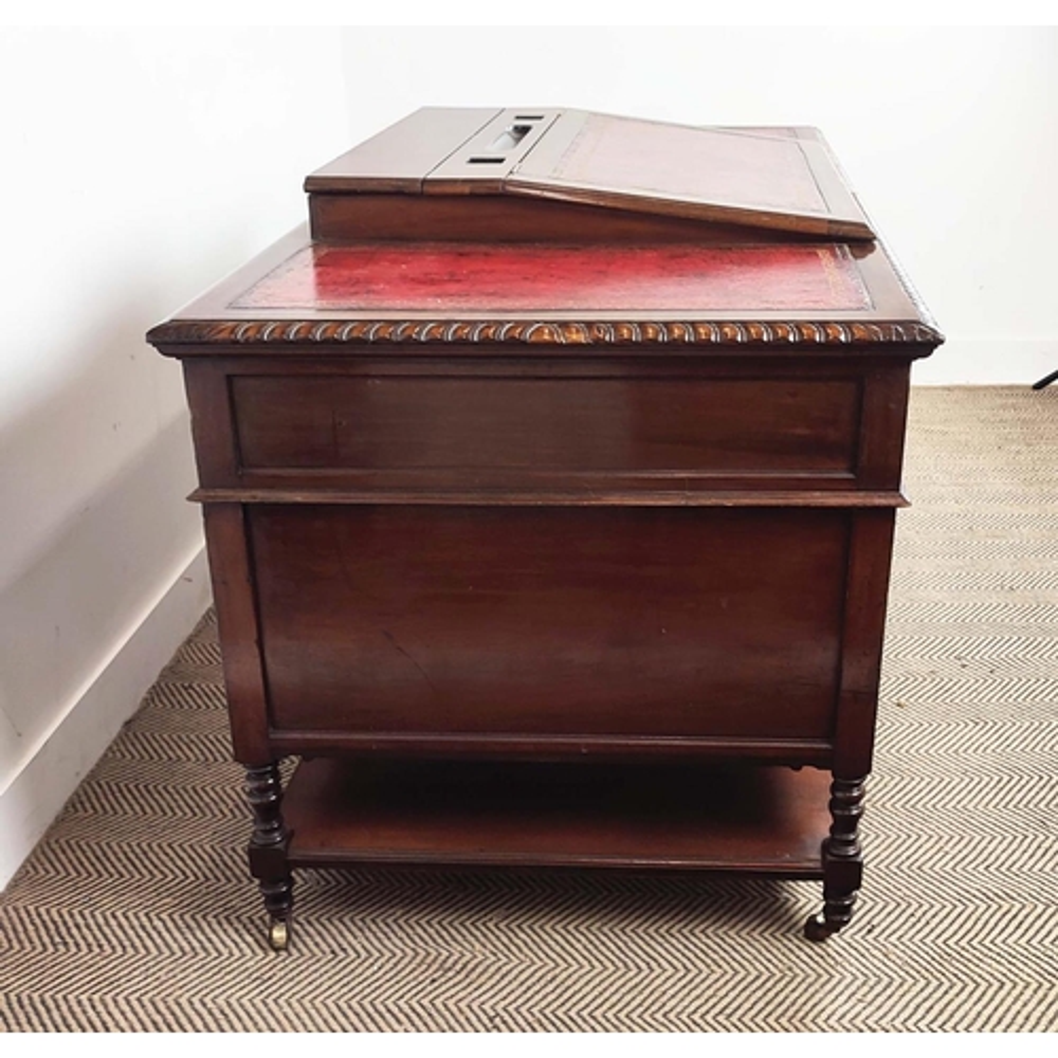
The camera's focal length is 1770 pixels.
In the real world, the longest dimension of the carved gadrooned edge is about 69 cm.
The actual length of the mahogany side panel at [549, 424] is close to 57 cm.
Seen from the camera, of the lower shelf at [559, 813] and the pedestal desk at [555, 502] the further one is the lower shelf.
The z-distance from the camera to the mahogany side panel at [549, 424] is 161 cm.
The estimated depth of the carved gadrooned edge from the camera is 156 cm.
